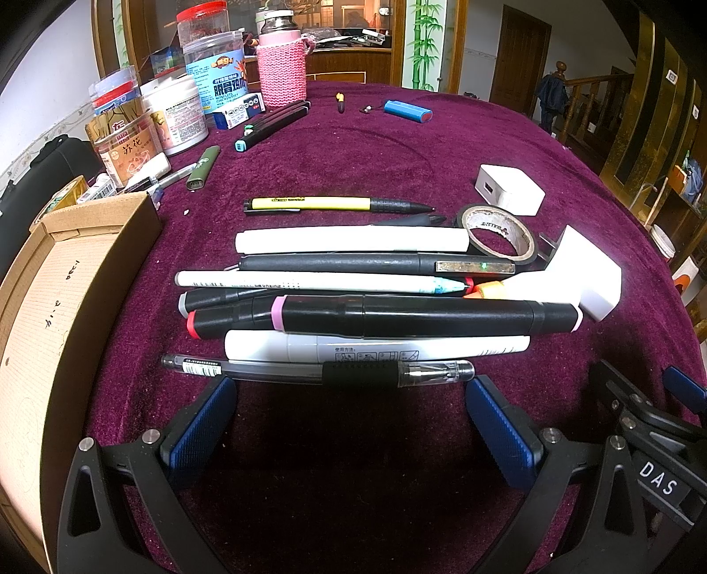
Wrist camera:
Operator: Which of the green lighter @ (203, 167) and the blue case @ (407, 110) is at the greater distance from the camera? Reply in plain English.
Robot: the blue case
Operator: From where the camera stands, is the pink knitted bottle @ (283, 71) or the black marker @ (397, 315) closer? Reply in plain English.
Robot: the black marker
Operator: What is the distance between the camera and the yellow pen @ (335, 204)? Reply in plain English.
Robot: 0.181 m or so.
Operator: From where this photo was taken, how far away is pixel (453, 418)? Reply in plain English.
Robot: Maybe 0.104 m.
Operator: Work out which of the white marker @ (375, 346) and pixel (401, 166) is closer to the camera. Reply in plain English.
Robot: The white marker @ (375, 346) is nearer the lens.
